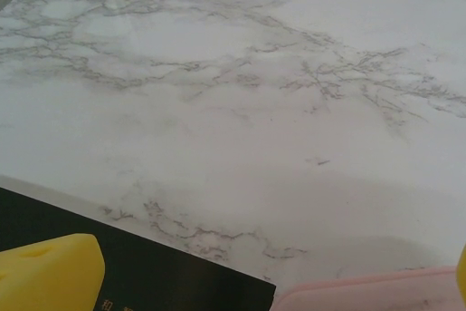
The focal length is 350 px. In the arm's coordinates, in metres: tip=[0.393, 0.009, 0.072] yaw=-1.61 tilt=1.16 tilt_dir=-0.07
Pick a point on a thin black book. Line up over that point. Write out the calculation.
Thin black book: pixel (172, 307)
Spot straight below the gripper: (272, 300)
Error right in the image ≈ -0.036 m
Error up in the image ≈ -0.003 m
Image right, in the arm's axes = (cos(yaw), sin(yaw)) = (cos(-1.61), sin(-1.61)) = (-0.039, -0.999)
Image up, in the arm's axes = (-sin(yaw), cos(yaw)) = (0.999, -0.039)
Move = error right × image right + error up × image up = -0.036 × (-0.039, -0.999) + (-0.003) × (0.999, -0.039) = (-0.002, 0.036) m
Target = tip + move = (0.393, 0.009) + (-0.002, 0.036) = (0.391, 0.045) m
Length of the move = √((-0.002)² + 0.036²) = 0.036 m
Lined up to begin with (within 0.02 m)? 0.036 ≥ 0.02, so no
